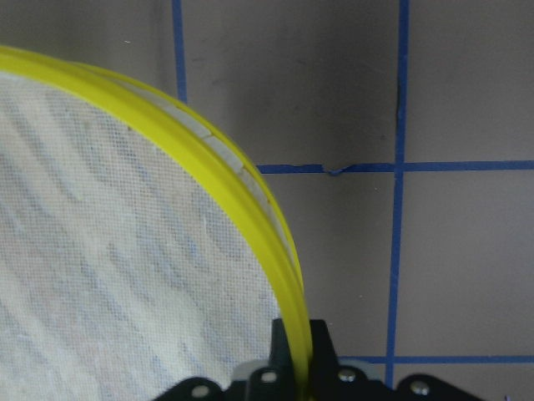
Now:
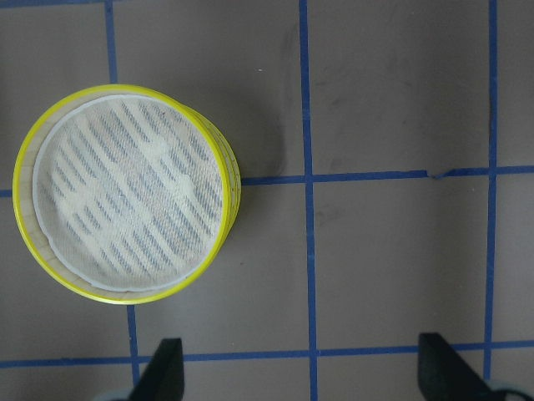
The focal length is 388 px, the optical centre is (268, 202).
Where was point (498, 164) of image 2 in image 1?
[405, 160]
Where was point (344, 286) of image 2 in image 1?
hidden
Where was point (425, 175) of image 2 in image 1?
[321, 170]
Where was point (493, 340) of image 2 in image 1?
[396, 354]
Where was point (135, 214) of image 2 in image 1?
out of view
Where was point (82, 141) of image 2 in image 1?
out of view
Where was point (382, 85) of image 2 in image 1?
[270, 63]
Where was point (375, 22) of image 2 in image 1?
out of view
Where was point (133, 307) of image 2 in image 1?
hidden
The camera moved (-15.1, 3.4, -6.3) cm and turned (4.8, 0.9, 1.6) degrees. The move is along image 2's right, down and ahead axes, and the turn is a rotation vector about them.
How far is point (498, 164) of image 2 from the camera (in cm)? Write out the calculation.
Same point in image 1: (405, 160)
Lens distortion: small
Corrected for the turn = (405, 160) rotated by (-4.8, -0.9, -1.6) degrees = (397, 189)
Shift in x = 397 - 498 = -101 px
Pixels from centre = 397 - 268 = 129 px
Depth = (focal length · move right - pixels from centre · move ahead) / shift = (388 · (-15.1) - 129 · (-6.3)) / (-101) = (-5858.8 - (-812.7)) / (-101) = -5046.1 / (-101) = 50.0 cm
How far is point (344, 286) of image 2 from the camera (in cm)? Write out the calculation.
Same point in image 1: hidden, so can't triangulate
Depth ≈ 51.7 cm
